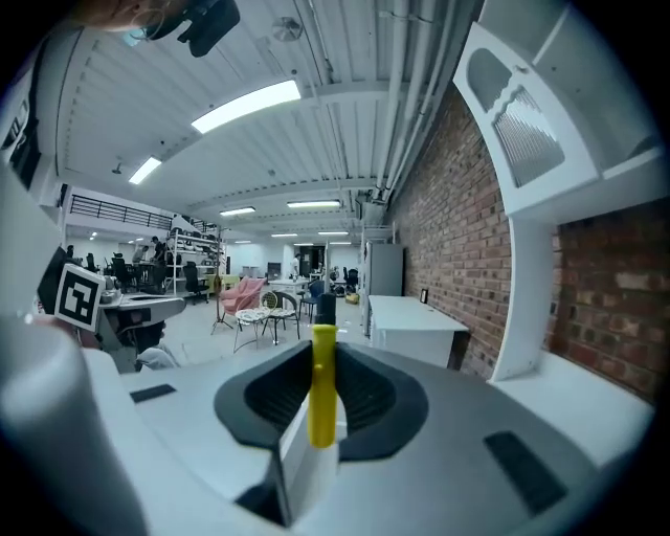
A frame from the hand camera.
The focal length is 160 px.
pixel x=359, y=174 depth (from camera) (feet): 9.1
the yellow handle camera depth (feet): 0.3
